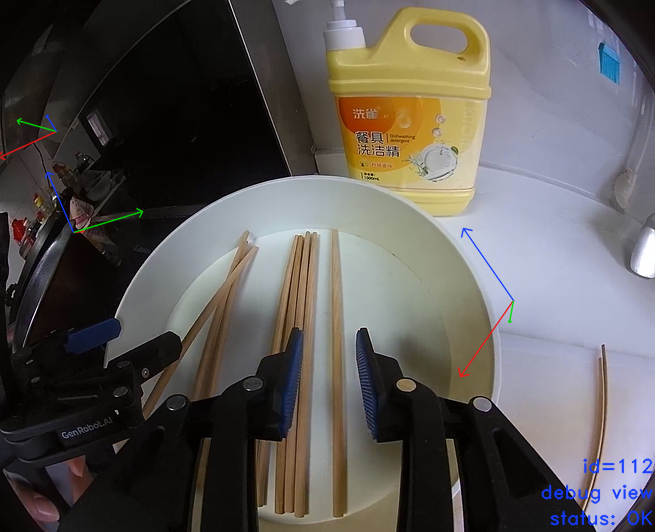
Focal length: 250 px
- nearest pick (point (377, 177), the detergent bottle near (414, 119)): detergent bottle near (414, 119)
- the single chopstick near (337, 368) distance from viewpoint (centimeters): 16.9
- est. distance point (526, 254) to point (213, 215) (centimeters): 32.8
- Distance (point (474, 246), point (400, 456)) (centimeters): 20.8
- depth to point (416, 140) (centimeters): 18.2
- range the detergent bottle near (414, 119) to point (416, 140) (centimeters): 2.1
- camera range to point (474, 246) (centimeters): 23.1
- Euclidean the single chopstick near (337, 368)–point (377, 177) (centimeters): 17.6
